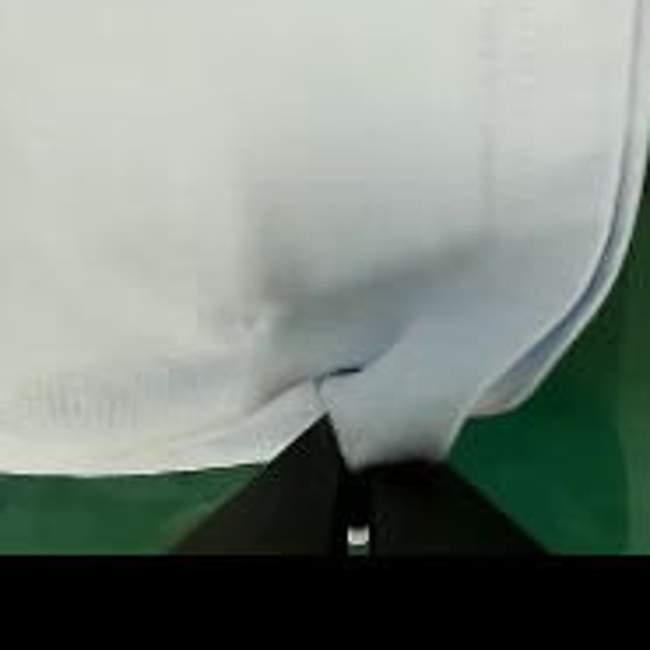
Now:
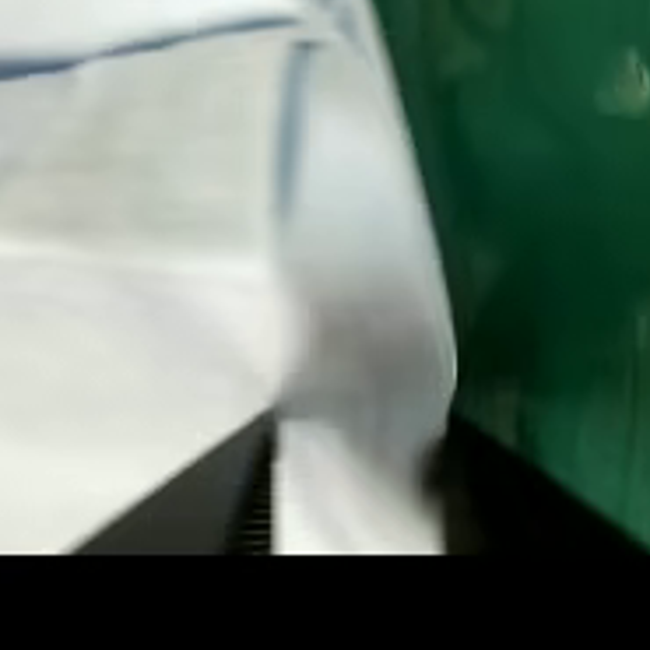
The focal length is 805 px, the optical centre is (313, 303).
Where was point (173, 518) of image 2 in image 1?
on the gripper
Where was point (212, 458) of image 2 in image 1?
on the gripper
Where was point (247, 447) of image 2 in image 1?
on the gripper
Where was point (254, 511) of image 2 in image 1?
on the gripper
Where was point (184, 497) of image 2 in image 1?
on the gripper
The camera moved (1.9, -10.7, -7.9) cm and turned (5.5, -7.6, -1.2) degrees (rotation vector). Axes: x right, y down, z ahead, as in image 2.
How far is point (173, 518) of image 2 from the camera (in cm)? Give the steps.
Same point in image 1: it moves with the camera, so can't triangulate
Depth by eye: about 11.4 cm
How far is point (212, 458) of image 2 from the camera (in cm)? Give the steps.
Same point in image 1: it moves with the camera, so can't triangulate
Depth by eye: about 13.7 cm
